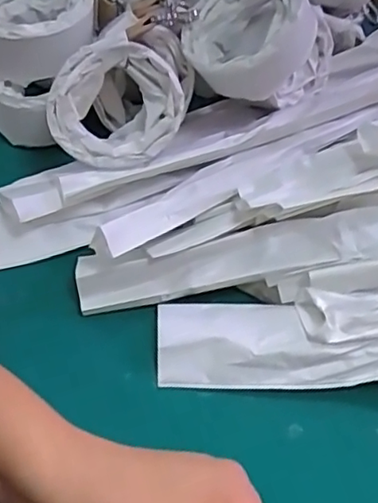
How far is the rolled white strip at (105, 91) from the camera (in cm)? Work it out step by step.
Edge pixels: (66, 153), (178, 41)
Actual span ~ 11.9 cm
Apparent span = sqrt((178 - 66)**2 + (153 - 41)**2) = 158 px
Focal length ~ 590 px
Depth = focal length * actual span / apparent span = 590 * 11.9 / 158 = 44.4 cm
